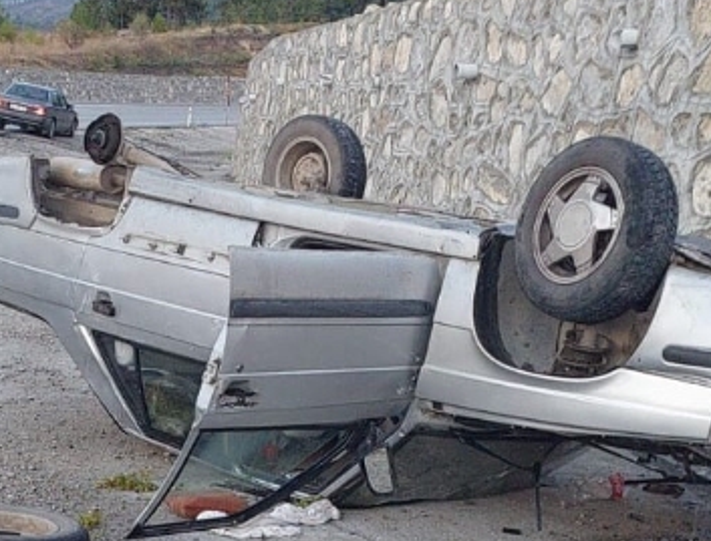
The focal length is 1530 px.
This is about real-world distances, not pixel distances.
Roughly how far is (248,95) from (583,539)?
68.0 feet

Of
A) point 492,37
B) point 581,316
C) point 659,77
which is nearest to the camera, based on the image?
point 581,316

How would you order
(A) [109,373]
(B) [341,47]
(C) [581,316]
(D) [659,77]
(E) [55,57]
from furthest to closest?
(E) [55,57], (B) [341,47], (D) [659,77], (A) [109,373], (C) [581,316]

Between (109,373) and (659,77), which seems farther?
(659,77)

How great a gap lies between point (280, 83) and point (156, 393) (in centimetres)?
1627

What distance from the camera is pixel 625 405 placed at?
642 cm

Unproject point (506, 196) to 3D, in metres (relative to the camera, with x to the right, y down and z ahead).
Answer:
(1.31, -0.65, 13.41)

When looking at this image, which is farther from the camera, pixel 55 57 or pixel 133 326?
pixel 55 57

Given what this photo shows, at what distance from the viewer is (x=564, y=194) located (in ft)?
22.1

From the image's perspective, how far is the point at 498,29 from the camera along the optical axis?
46.1ft

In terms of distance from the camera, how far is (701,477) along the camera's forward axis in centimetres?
782

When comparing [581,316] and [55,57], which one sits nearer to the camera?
[581,316]

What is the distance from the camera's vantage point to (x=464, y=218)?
743 cm

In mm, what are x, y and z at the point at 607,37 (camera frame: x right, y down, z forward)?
(1945, -1809, 11953)

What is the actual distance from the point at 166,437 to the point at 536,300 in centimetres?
222

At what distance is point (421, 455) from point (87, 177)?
2759 mm

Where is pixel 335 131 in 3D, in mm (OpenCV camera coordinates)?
(-120, -828, 9134)

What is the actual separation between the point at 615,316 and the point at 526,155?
6647 millimetres

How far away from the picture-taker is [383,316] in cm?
643

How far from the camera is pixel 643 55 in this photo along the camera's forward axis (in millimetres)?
11306

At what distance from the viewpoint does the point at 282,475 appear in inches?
268

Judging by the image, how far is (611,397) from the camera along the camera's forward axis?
6.46 meters

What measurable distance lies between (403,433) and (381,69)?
10760 mm
